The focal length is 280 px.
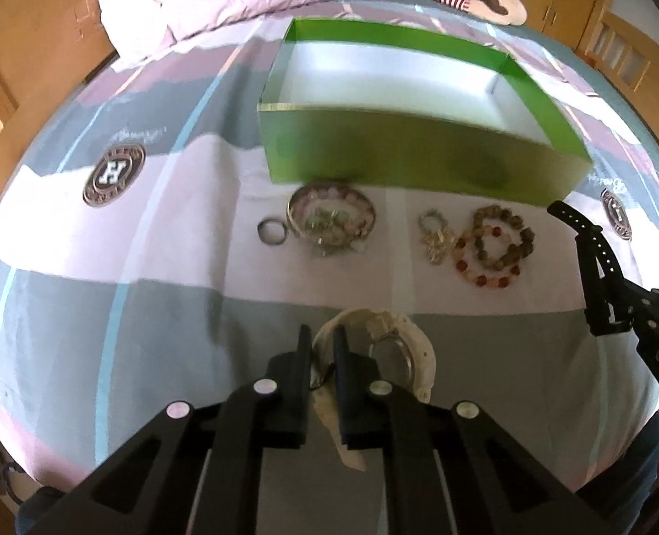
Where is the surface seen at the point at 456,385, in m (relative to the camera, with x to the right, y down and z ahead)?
(0.079, 0.074, 0.152)

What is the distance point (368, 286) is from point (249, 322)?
77 millimetres

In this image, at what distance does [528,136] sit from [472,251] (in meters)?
0.187

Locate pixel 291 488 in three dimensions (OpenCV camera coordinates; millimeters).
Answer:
(-20, 127, 124)

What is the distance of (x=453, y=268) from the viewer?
0.184 m

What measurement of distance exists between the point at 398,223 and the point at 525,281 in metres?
0.114

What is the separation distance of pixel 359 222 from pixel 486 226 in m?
0.105

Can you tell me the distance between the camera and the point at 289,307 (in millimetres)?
169

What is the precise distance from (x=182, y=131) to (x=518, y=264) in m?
0.333

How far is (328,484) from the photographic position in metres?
0.126

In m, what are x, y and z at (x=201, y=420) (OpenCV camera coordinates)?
(-0.037, 0.045, 0.067)

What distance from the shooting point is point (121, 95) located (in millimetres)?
279

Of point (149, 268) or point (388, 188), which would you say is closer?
point (149, 268)

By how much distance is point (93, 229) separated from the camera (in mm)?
185

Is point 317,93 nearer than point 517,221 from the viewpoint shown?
No

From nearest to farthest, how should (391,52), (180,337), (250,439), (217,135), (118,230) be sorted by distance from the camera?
(250,439), (180,337), (118,230), (217,135), (391,52)

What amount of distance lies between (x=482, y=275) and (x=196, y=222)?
0.207 metres

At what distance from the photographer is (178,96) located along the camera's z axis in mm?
264

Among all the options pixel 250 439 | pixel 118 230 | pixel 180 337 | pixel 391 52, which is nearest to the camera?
pixel 250 439

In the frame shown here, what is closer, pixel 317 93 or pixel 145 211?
pixel 145 211

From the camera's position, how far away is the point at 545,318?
0.169 meters

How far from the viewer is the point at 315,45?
0.254m

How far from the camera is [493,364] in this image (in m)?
0.157
